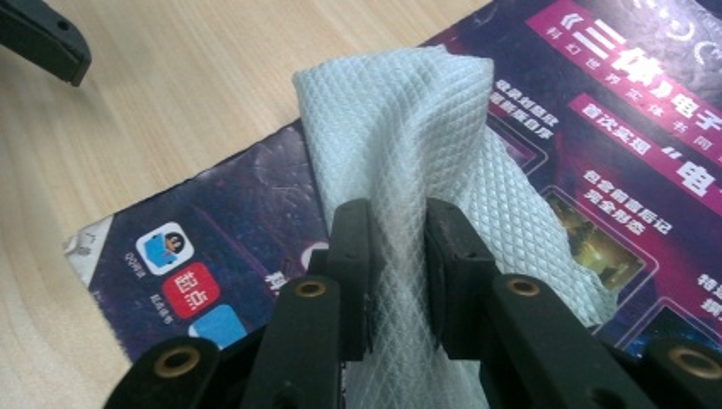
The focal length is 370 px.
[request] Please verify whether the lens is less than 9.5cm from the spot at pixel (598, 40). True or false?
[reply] false
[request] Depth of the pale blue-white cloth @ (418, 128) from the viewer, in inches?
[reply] I'd say 3.5in.
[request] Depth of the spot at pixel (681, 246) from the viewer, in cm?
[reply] Around 12.0cm.
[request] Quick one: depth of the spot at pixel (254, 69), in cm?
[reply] It's roughly 15.0cm from the lens.
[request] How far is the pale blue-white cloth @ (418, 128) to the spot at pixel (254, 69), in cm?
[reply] Straight line: 9.2cm.
